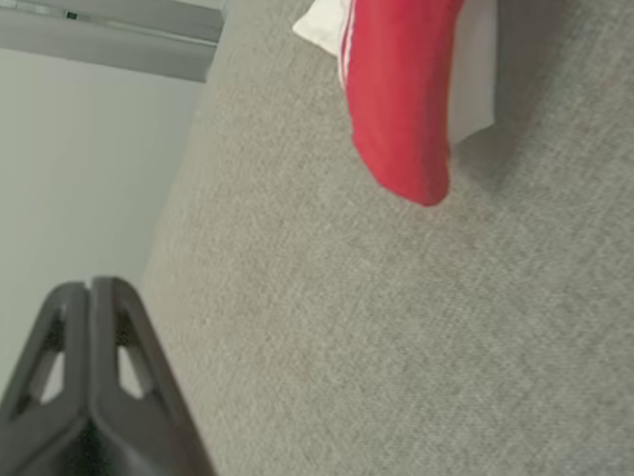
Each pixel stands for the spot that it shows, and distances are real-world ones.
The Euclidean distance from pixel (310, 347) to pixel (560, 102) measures 0.11 m.
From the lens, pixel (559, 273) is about 0.19 m away.
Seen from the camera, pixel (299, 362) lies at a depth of 0.26 m.
